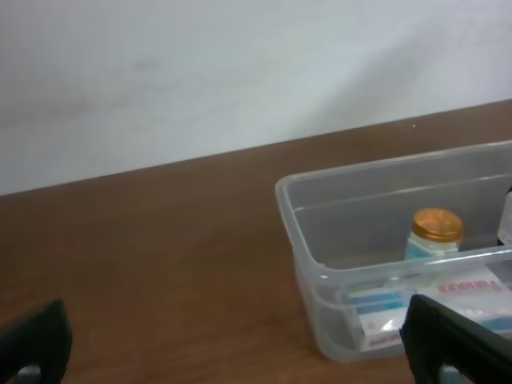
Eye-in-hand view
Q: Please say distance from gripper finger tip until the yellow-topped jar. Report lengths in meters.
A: About 0.266 meters
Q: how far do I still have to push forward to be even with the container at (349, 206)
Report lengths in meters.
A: About 0.218 meters
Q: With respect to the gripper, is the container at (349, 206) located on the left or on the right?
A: Right
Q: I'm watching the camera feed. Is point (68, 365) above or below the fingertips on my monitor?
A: Below
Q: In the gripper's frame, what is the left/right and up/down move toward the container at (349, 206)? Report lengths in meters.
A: Right: 0.104 meters, down: 0.084 meters
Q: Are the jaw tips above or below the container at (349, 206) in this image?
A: Below
